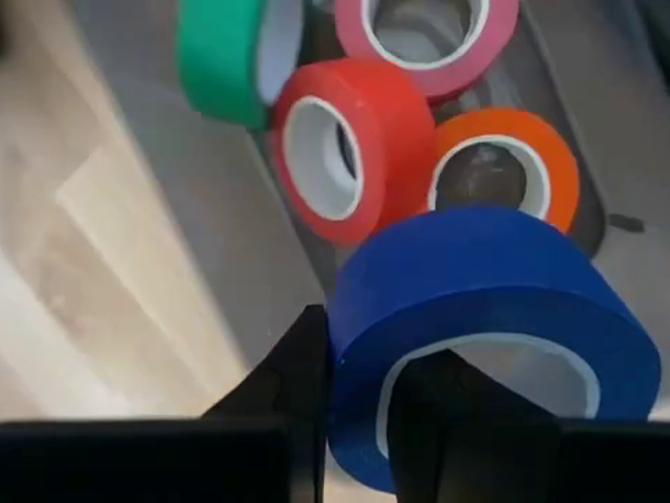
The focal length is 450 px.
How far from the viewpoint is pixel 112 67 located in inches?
8.19

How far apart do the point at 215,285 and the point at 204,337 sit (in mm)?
29

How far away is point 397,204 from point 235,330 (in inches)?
4.65

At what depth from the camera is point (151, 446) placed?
33mm

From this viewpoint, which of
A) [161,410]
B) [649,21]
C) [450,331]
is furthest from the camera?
[161,410]

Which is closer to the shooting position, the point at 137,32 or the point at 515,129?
the point at 515,129

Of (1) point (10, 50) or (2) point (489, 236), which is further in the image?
(1) point (10, 50)

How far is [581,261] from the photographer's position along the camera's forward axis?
0.084 meters

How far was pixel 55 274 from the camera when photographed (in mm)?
235

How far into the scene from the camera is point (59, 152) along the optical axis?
0.221 m

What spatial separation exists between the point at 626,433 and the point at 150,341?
23.5 centimetres

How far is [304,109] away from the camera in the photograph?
0.509 feet

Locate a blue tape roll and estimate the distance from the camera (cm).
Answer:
[496, 336], 7.6 cm

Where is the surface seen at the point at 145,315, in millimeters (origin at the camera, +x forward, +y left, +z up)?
(231, 99, -33)

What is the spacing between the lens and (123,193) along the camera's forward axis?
8.66 inches

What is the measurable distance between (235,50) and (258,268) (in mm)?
107

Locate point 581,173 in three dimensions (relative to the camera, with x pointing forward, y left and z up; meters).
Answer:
(0.185, -0.098, 0.031)

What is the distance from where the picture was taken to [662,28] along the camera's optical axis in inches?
6.26
